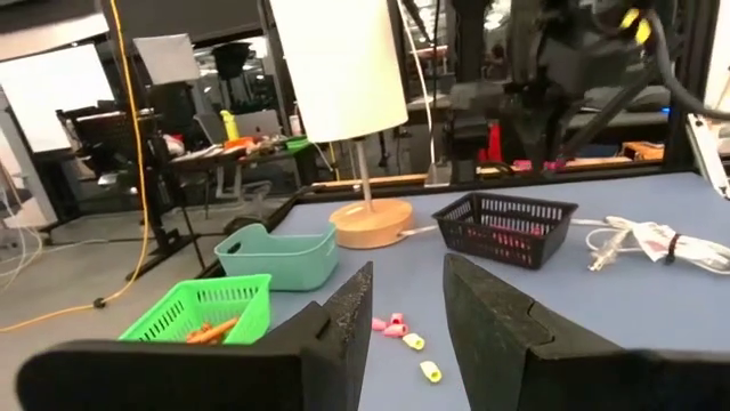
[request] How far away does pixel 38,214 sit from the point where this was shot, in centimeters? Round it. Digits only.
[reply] 331
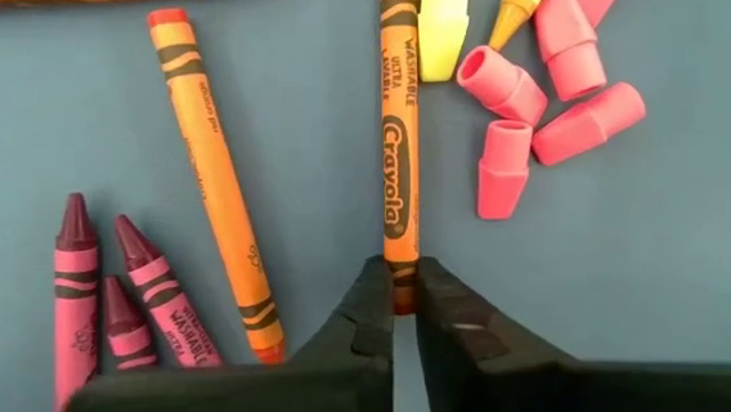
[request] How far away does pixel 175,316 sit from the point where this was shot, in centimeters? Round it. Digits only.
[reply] 10
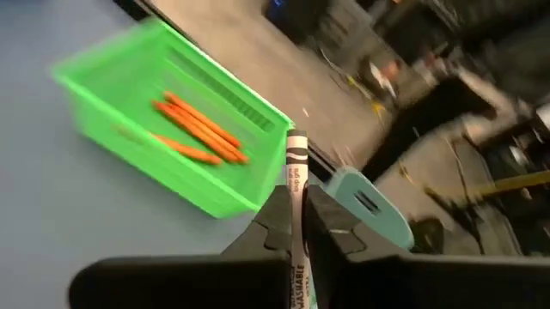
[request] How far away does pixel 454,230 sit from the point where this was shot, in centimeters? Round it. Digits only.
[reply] 231
